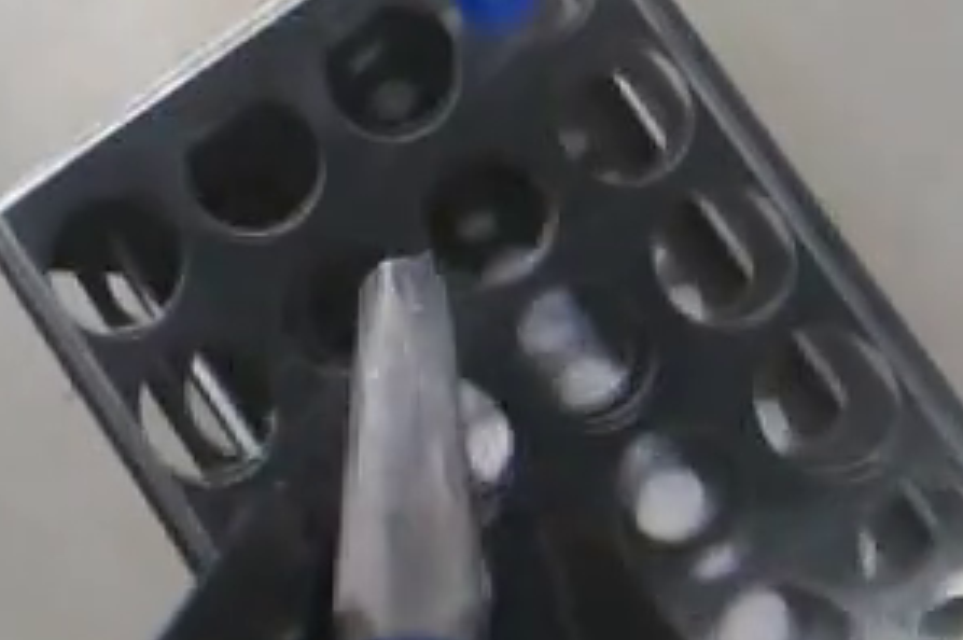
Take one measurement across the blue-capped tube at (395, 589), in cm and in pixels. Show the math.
Actual size ≈ 1.0 cm
Endpoints: (337, 589), (486, 589)
Apparent size = 486 - 337 = 149 px
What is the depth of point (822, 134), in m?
0.33
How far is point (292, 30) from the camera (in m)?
0.25
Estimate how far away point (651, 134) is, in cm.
24.8
